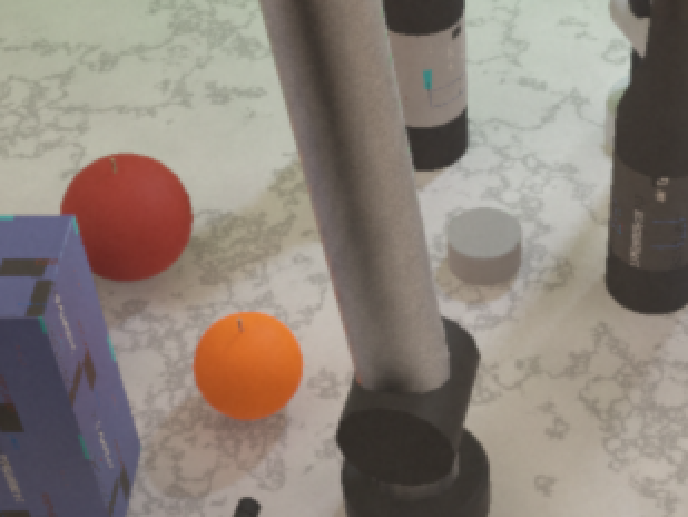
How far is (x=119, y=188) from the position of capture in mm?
948

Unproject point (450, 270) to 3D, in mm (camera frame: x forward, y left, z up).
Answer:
(979, -70, -8)

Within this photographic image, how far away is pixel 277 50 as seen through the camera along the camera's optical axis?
61.8cm

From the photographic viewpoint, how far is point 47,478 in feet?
2.645

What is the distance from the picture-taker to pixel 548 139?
1.066 m

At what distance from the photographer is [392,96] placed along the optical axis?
64.0 centimetres

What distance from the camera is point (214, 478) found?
876 millimetres

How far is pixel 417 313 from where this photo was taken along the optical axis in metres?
0.715

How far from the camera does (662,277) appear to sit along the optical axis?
0.914m

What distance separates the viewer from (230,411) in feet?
2.882
